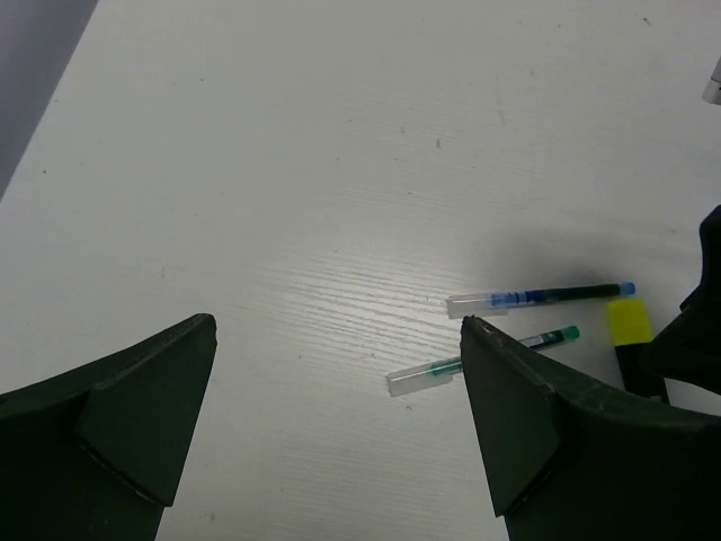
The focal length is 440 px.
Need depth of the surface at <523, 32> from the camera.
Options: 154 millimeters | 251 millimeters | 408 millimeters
408 millimeters

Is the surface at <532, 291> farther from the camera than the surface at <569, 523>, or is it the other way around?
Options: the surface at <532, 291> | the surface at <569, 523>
the surface at <532, 291>

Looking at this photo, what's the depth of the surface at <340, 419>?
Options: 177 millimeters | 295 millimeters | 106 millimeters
295 millimeters

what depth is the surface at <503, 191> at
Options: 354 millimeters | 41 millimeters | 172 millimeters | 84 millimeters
354 millimeters

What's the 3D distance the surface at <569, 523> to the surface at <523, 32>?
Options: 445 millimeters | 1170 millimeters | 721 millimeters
445 millimeters

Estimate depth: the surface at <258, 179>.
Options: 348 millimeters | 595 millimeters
348 millimeters

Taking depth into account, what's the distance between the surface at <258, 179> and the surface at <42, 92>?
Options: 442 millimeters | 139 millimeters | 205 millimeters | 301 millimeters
205 millimeters

